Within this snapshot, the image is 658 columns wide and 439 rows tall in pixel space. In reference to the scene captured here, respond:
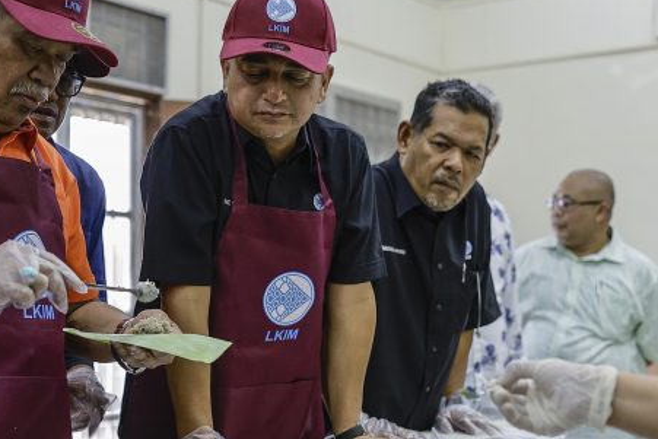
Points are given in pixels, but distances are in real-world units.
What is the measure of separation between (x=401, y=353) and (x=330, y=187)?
0.64 meters

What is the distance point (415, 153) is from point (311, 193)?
24.9 inches

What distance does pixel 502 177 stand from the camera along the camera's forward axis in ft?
27.5

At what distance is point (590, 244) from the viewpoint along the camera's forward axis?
17.7ft

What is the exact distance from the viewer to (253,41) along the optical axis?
98.8 inches

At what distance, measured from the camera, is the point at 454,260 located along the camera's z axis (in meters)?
3.29

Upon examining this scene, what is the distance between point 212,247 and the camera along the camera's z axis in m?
2.50

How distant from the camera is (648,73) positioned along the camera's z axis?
7.79 metres

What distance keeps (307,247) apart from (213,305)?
286mm

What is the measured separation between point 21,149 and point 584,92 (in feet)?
21.2

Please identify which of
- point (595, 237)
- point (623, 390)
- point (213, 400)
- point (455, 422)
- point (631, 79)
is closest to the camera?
point (623, 390)

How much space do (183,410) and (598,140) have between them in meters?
6.11

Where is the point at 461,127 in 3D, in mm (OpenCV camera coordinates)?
(372, -257, 3169)

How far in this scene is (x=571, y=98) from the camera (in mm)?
8105

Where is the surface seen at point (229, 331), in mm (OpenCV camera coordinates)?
(-227, 256, 2496)

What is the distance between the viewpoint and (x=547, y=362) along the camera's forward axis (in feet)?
6.05

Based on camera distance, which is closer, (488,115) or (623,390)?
(623,390)

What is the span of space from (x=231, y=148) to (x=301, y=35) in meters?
0.30

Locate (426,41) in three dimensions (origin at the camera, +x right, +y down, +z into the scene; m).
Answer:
(0.72, -1.33, 8.44)

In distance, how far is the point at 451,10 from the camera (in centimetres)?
866

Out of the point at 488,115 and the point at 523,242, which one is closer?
the point at 488,115

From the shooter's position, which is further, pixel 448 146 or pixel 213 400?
pixel 448 146

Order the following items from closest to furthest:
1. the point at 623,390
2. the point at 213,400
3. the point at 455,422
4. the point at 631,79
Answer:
the point at 623,390, the point at 213,400, the point at 455,422, the point at 631,79
